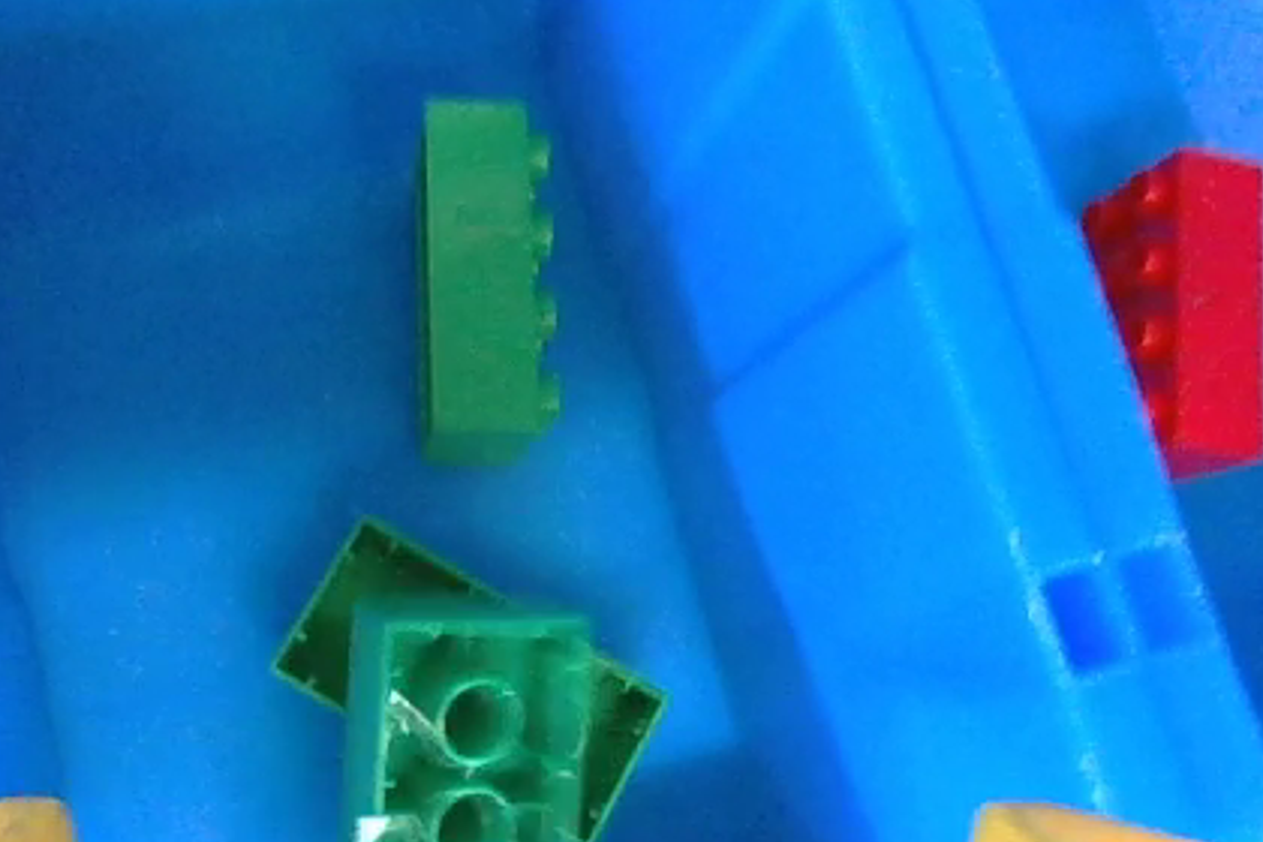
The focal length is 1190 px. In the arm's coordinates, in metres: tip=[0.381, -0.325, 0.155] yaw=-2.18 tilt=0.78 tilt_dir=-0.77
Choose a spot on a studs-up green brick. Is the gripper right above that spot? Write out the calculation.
Studs-up green brick: at (461, 825)
Going straight down, the gripper lands at: (424, 759)
Offset right in the image: about 0.006 m
Offset up in the image: about -0.010 m
Image right, in the arm's axes = (cos(yaw), sin(yaw)) = (cos(-2.18), sin(-2.18)) = (-0.572, -0.820)
Image up, in the arm's axes = (-sin(yaw), cos(yaw)) = (0.820, -0.572)
Move = offset right * image right + offset up * image up = 0.006 * (-0.572, -0.820) + (-0.010) * (0.820, -0.572) = (-0.012, 0.001) m
New position = tip + move = (0.381, -0.325) + (-0.012, 0.001) = (0.369, -0.324) m
Distance to move = sqrt((-0.012)^2 + 0.001^2) = 0.012 m
Lined up (within 0.02 m)? 0.012 < 0.02, so yes
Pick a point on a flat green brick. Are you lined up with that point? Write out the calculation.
Flat green brick: at (332, 599)
Going straight down, the gripper lands at: (424, 759)
Offset right in the image: about -0.016 m
Offset up in the image: about 0.027 m
Image right, in the arm's axes = (cos(yaw), sin(yaw)) = (cos(-2.18), sin(-2.18)) = (-0.572, -0.820)
Image up, in the arm's axes = (-sin(yaw), cos(yaw)) = (0.820, -0.572)
Move = offset right * image right + offset up * image up = -0.016 * (-0.572, -0.820) + 0.027 * (0.820, -0.572) = (0.031, -0.002) m
New position = tip + move = (0.381, -0.325) + (0.031, -0.002) = (0.412, -0.327) m
Distance to move = sqrt(0.031^2 + (-0.002)^2) = 0.031 m
Lined up (within 0.02 m)? 0.031 >= 0.02, so no
